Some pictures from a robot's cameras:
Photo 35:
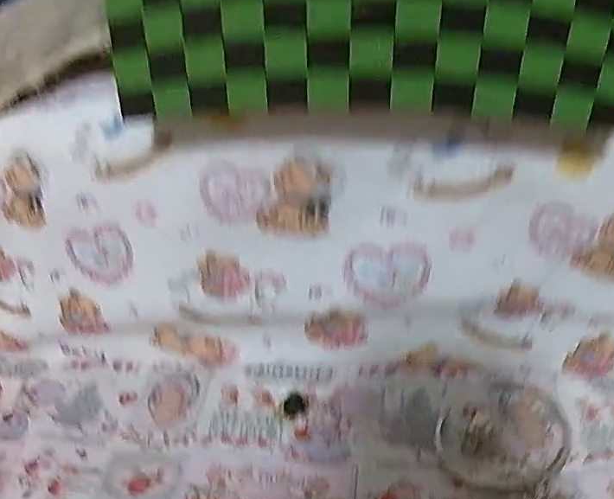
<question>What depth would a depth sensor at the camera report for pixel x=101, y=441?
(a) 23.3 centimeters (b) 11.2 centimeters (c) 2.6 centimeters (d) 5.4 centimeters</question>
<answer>(a) 23.3 centimeters</answer>
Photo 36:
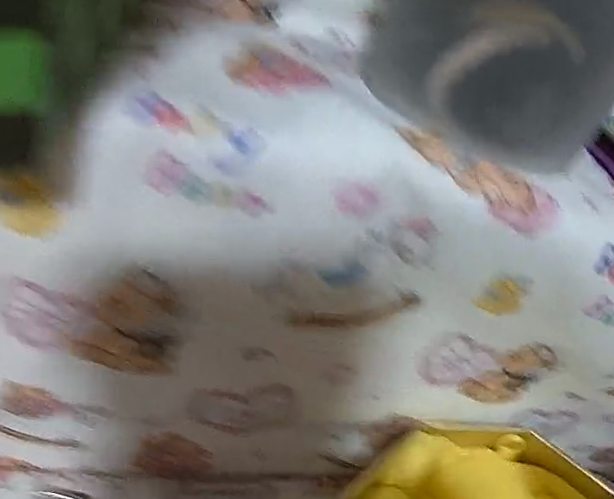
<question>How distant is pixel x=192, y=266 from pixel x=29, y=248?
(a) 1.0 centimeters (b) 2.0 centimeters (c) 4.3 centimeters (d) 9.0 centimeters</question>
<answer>(c) 4.3 centimeters</answer>
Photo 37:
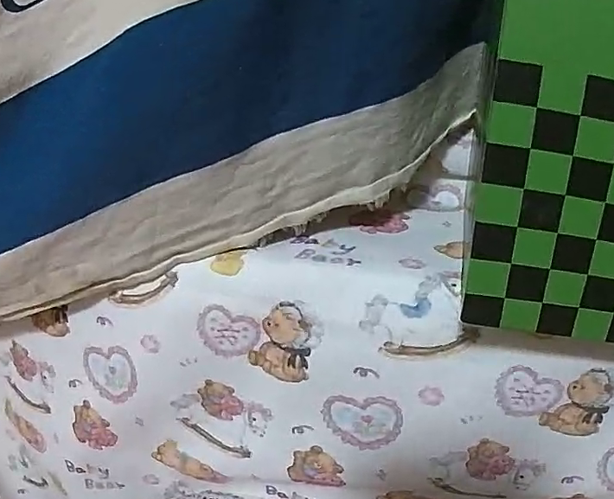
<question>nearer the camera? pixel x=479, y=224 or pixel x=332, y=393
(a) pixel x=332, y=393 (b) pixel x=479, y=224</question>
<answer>(b) pixel x=479, y=224</answer>
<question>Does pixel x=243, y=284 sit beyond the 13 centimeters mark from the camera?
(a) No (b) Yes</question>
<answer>(b) Yes</answer>
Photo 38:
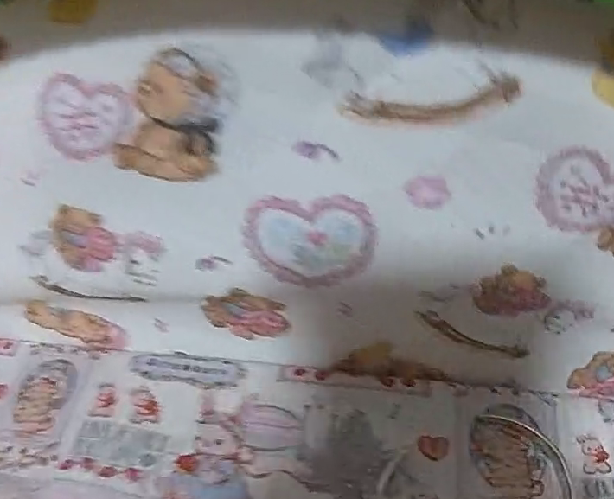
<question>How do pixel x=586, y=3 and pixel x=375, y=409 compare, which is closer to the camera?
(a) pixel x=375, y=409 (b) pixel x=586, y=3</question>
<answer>(b) pixel x=586, y=3</answer>
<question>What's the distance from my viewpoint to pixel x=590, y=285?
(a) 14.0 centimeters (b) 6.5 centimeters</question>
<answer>(a) 14.0 centimeters</answer>
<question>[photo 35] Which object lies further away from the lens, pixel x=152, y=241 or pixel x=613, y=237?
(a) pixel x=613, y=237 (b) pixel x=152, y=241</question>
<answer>(b) pixel x=152, y=241</answer>
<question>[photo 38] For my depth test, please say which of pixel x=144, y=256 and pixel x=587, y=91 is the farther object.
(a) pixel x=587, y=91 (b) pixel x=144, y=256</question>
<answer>(b) pixel x=144, y=256</answer>
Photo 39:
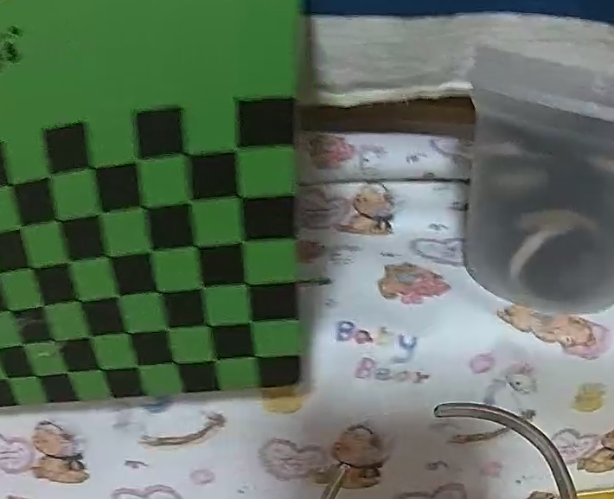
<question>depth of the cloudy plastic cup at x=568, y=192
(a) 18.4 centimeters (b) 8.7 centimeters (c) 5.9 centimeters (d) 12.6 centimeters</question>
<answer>(a) 18.4 centimeters</answer>
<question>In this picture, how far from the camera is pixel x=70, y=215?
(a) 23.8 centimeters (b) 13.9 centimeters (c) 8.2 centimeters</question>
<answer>(b) 13.9 centimeters</answer>
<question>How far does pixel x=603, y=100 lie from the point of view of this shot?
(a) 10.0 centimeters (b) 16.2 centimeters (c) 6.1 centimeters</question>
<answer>(b) 16.2 centimeters</answer>
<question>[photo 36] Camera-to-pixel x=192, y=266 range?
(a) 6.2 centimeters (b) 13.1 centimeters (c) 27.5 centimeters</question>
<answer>(b) 13.1 centimeters</answer>
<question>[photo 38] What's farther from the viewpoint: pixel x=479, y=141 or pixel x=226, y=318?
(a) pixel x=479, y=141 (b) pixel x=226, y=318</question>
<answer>(b) pixel x=226, y=318</answer>
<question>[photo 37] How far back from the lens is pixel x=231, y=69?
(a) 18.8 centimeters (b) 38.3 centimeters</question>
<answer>(a) 18.8 centimeters</answer>
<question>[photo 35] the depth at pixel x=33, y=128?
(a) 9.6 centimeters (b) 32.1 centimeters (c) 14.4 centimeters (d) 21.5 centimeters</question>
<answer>(d) 21.5 centimeters</answer>
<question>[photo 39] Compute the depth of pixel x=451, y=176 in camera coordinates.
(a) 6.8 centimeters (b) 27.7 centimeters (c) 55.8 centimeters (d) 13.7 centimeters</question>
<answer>(b) 27.7 centimeters</answer>
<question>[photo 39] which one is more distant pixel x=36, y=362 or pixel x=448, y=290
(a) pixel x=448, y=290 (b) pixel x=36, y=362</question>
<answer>(a) pixel x=448, y=290</answer>
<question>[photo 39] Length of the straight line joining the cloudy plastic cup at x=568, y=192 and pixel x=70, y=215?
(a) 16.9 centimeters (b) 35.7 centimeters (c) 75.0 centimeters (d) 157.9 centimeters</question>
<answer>(a) 16.9 centimeters</answer>
